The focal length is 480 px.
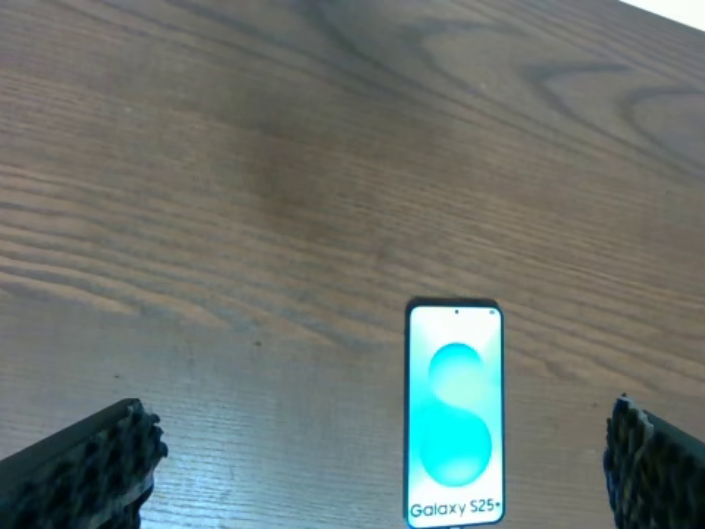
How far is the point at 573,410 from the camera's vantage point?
1.202 feet

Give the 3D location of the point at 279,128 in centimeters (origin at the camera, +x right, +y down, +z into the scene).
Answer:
(-5.2, -9.9, 35.4)

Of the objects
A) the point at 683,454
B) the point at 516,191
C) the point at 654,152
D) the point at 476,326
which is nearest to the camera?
the point at 683,454

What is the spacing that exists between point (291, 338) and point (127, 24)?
24.9 cm

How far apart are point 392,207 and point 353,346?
0.351ft

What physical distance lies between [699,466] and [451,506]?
30.2 centimetres

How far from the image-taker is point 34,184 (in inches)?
12.66

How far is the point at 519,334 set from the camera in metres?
0.366

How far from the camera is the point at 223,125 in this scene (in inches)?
13.66

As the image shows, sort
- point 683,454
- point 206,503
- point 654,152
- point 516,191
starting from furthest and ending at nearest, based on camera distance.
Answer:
1. point 654,152
2. point 516,191
3. point 206,503
4. point 683,454

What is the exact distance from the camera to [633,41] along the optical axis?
422 mm

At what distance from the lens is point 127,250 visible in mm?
326

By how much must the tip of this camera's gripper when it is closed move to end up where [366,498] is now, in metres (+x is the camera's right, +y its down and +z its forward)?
(0.004, 0.130, 0.237)

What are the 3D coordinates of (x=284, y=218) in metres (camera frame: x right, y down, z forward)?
(-0.048, -0.033, 0.346)

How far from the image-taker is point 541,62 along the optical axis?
400mm

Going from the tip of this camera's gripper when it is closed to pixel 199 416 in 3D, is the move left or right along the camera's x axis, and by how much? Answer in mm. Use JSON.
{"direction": "left", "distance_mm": 106}

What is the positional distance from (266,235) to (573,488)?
0.304m

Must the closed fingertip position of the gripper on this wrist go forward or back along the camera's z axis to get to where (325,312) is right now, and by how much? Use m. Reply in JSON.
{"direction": "forward", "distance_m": 0.248}

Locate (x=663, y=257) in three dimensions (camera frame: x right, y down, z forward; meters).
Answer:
(0.274, -0.006, 0.399)

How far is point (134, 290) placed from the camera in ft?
1.062

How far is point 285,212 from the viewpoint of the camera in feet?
1.138

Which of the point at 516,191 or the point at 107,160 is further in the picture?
the point at 516,191

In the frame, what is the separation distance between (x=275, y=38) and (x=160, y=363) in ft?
0.810

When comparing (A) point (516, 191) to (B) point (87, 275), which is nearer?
(B) point (87, 275)

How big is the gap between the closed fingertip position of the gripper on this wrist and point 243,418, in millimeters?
253

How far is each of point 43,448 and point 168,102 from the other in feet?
1.025
